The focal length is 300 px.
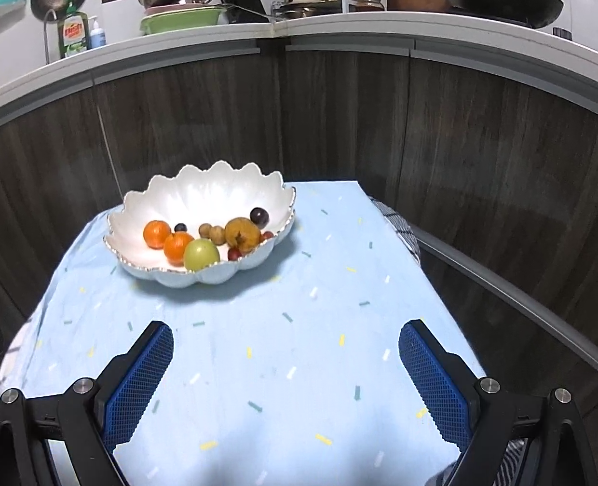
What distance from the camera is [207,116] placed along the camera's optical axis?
62.3 cm

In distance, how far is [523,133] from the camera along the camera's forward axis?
30.3 centimetres

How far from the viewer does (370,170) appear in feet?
1.894

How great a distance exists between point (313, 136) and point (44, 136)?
0.604 metres

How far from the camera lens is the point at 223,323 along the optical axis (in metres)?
0.321

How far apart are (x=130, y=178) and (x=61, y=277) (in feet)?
0.968

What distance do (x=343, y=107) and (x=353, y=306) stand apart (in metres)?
0.415

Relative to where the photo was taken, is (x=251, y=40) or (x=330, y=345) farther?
(x=251, y=40)

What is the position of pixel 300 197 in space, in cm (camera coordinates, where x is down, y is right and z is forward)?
(-8.3, 0.3, 54.2)

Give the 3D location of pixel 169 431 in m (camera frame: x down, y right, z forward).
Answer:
(0.172, -0.114, 0.211)

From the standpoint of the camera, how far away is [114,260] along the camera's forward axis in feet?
1.314

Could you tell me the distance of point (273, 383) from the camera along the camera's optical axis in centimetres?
26.1

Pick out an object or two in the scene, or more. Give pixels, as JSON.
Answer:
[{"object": "wok", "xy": [498, 3]}]

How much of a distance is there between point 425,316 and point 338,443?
0.571ft

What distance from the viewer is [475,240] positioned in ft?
1.448

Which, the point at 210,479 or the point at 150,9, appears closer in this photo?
the point at 210,479

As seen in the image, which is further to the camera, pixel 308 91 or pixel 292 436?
pixel 308 91

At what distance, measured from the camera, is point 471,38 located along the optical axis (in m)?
0.280
